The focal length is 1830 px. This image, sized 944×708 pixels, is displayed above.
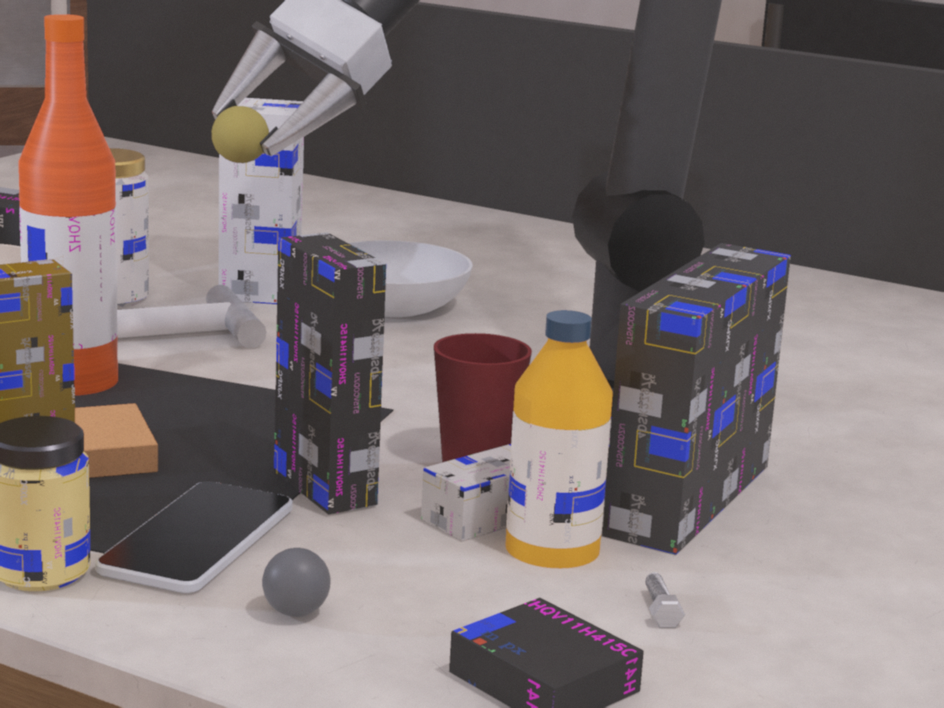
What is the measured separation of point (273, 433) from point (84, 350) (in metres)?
0.178

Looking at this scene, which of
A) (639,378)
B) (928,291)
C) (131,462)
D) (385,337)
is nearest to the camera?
(639,378)

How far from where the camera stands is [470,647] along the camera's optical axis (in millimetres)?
1067

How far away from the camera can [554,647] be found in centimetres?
106.4

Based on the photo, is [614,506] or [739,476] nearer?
[614,506]

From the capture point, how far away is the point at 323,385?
49.99 inches

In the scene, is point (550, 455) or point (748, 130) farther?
point (748, 130)

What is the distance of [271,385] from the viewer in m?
1.544

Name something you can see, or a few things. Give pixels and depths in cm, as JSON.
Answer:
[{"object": "box", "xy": [329, 370], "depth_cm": 126.0}, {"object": "bottle", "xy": [559, 450], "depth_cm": 120.4}]

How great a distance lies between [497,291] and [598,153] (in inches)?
12.14

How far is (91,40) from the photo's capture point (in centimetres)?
238.8

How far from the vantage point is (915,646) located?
1.150m

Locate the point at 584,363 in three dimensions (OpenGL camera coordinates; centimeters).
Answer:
(7.4, -0.6, -120.3)

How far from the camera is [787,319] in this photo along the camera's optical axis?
179.6 centimetres

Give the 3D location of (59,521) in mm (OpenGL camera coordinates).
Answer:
(-258, -105, -1145)

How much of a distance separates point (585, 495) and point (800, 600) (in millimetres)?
157

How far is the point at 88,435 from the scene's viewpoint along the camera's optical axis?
135.0 cm

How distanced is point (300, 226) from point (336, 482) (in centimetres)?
55.6
